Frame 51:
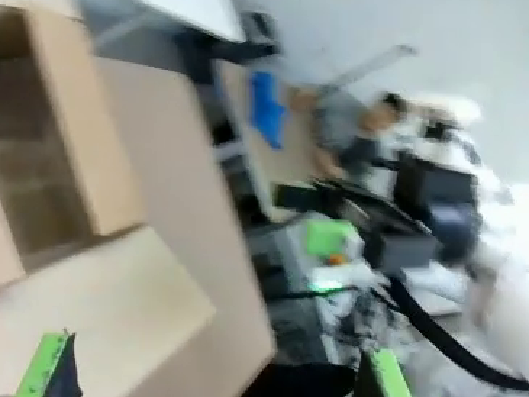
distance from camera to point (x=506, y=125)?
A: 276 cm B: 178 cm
A
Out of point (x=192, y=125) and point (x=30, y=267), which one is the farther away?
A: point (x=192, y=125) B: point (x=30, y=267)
A
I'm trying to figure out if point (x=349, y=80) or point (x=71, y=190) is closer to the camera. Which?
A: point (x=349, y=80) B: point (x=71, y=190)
B
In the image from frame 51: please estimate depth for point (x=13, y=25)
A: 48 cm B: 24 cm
A
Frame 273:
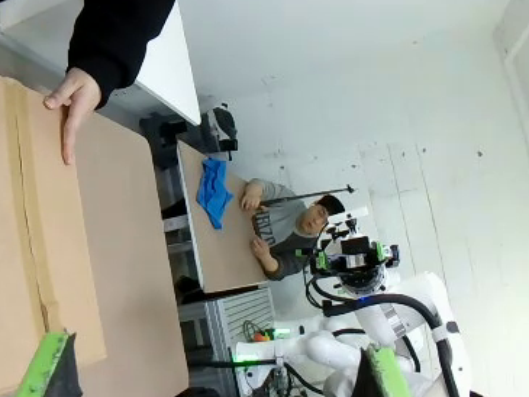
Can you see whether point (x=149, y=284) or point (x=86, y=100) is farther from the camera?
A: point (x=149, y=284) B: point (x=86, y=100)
A
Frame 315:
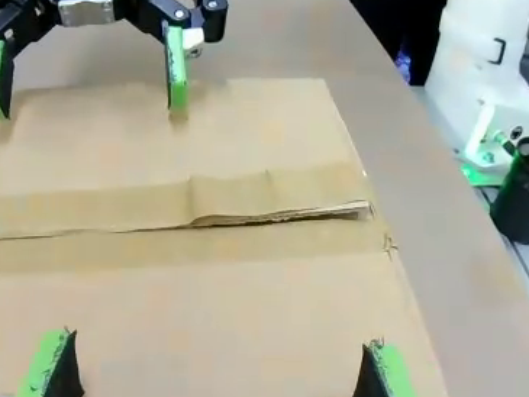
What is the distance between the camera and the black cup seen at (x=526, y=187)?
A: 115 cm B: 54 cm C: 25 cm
B
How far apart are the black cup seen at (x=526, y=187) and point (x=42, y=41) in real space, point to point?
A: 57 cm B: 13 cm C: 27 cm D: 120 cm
A
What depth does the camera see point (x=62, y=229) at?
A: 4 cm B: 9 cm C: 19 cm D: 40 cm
C
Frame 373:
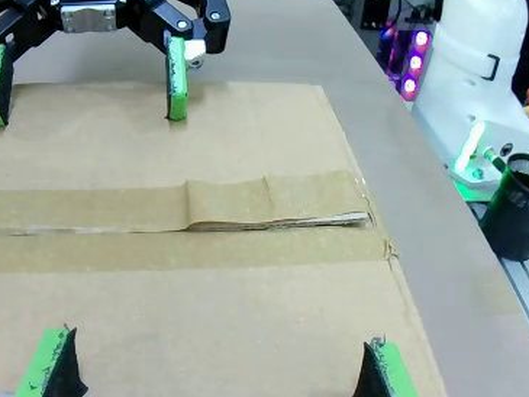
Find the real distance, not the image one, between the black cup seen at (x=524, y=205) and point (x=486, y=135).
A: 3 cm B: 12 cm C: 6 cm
B
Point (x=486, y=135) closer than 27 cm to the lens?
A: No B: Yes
A
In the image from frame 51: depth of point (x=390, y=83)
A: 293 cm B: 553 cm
A
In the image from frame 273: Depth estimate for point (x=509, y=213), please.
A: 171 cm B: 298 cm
B
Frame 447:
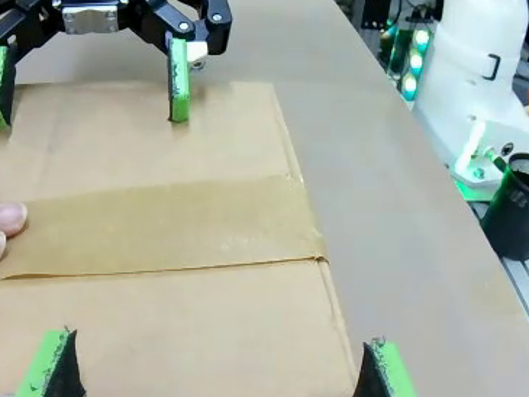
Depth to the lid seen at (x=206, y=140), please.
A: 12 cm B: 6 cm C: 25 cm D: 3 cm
C
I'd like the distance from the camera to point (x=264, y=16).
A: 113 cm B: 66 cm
B
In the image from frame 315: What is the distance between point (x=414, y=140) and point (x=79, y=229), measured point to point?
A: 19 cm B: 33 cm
B
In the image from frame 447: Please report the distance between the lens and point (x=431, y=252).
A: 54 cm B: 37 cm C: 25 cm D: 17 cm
B
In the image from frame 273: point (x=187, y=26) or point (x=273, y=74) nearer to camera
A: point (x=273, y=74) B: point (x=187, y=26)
B
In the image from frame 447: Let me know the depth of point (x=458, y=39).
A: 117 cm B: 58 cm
B
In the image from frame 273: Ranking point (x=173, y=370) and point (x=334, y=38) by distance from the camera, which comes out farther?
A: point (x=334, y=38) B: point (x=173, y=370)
A
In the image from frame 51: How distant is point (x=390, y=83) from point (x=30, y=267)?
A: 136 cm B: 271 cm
B
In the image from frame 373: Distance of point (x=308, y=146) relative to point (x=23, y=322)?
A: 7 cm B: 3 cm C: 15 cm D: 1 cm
C
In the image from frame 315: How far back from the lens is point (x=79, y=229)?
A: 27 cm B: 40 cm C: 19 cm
C
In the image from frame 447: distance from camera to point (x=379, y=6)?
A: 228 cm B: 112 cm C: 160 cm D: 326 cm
C
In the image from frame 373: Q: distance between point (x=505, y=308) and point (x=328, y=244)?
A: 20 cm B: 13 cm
A
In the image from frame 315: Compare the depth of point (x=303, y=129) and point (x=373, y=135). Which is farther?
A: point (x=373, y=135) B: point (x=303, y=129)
A
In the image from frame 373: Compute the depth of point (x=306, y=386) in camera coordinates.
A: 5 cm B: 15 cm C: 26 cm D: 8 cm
B
